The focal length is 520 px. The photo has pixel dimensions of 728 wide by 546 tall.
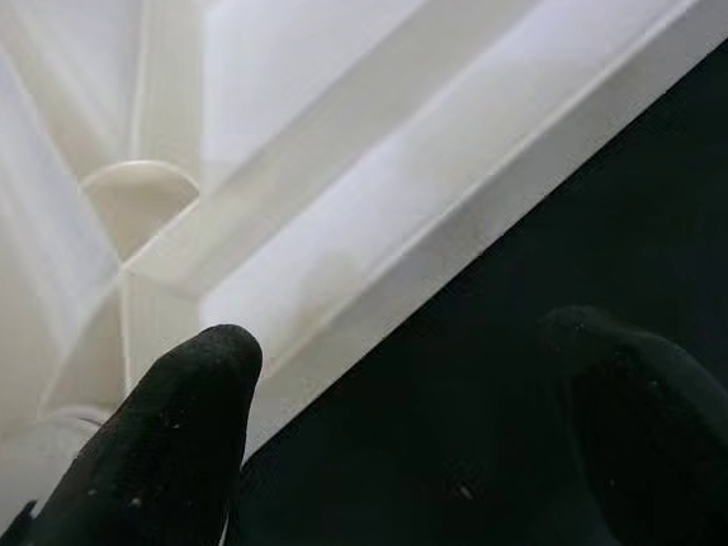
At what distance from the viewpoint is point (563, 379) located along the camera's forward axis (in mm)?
91

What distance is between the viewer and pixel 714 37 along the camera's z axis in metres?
0.17

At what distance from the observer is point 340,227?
0.18 m

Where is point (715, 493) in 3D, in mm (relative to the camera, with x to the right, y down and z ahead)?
(41, 26, 60)

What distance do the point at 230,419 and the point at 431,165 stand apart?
0.12m

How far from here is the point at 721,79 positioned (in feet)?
0.57

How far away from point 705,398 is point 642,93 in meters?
0.14

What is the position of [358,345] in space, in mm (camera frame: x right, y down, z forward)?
(-2, 26, 185)

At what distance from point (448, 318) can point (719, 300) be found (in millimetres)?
85

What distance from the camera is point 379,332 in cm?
18.5

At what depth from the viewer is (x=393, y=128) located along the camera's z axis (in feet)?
0.63

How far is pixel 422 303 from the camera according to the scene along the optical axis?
0.608 ft

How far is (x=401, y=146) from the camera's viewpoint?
7.41 inches

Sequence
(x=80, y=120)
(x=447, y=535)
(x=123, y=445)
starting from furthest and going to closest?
(x=80, y=120)
(x=447, y=535)
(x=123, y=445)

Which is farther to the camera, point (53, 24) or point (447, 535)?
point (53, 24)

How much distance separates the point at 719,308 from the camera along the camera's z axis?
15.9cm

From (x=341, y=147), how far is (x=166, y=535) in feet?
0.51

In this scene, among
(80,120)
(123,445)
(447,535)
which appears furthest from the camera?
(80,120)

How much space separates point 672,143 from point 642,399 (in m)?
0.14

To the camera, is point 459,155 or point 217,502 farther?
point 459,155

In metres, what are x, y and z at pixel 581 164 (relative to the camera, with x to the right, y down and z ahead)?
(0.077, -0.038, 0.181)

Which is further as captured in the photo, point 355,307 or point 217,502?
point 355,307

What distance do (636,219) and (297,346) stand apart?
0.404ft
